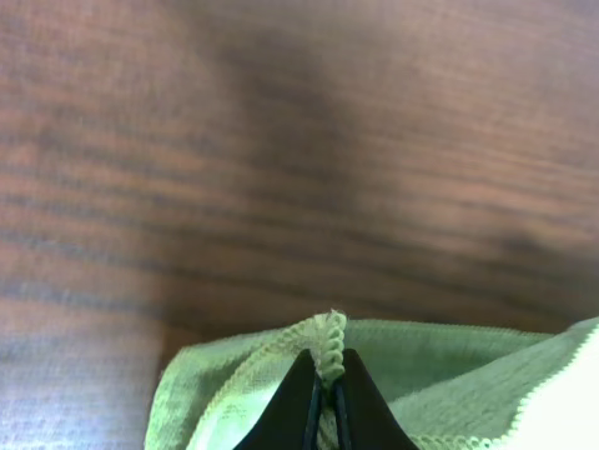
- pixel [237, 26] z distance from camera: 17 centimeters
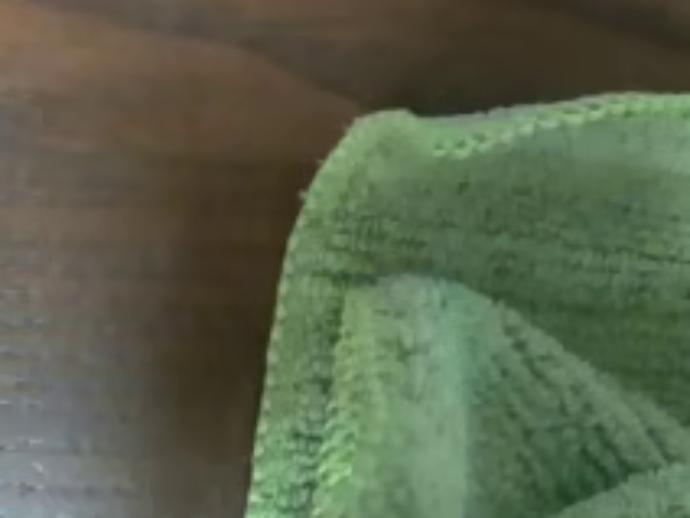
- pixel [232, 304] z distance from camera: 14 centimeters
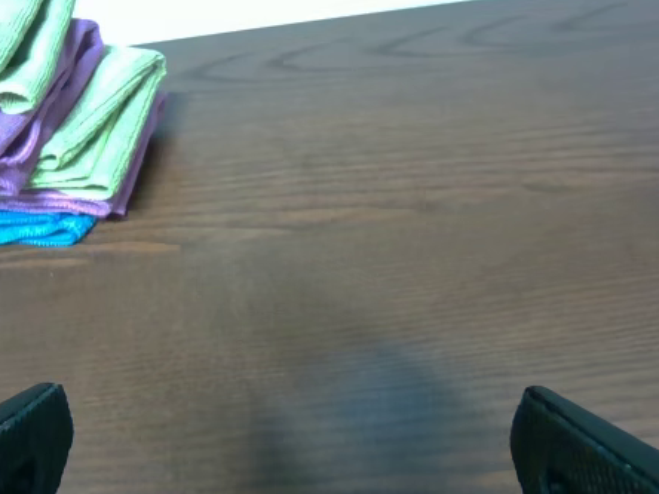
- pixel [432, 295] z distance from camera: 28 centimeters
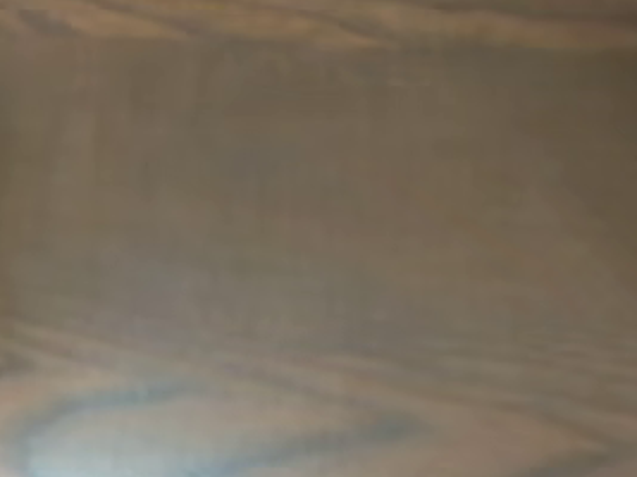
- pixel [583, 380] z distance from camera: 35 centimeters
